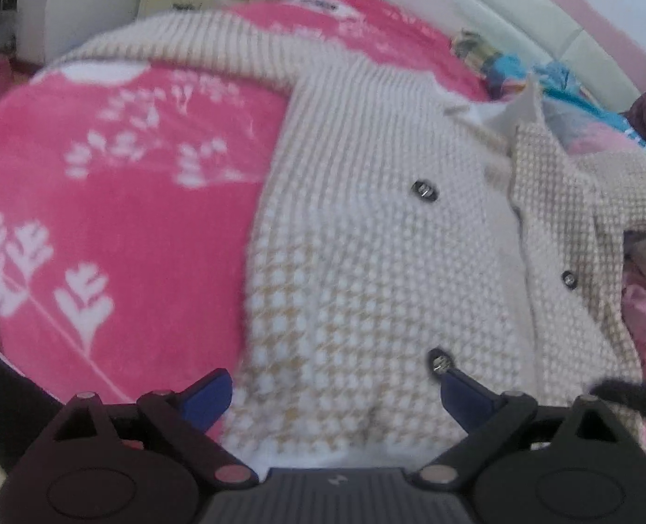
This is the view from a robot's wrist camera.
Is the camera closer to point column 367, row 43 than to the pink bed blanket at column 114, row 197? no
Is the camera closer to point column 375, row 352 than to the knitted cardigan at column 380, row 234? yes
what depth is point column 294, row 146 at 29.2 cm
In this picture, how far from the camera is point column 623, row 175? 40.2 cm
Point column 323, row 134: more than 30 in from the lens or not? no
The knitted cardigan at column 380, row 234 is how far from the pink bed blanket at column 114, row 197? 20.7 cm
